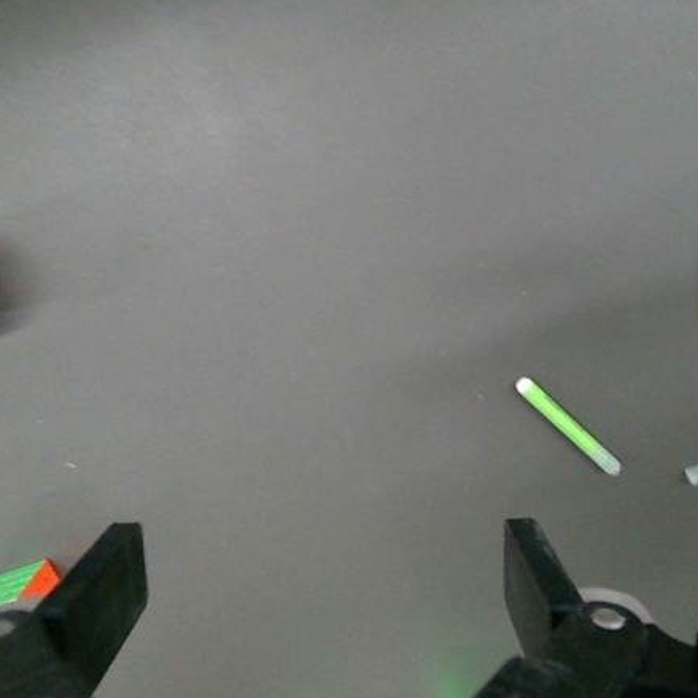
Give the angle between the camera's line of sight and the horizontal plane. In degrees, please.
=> 72 degrees
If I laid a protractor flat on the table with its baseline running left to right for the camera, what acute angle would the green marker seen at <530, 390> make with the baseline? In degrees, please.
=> 43 degrees
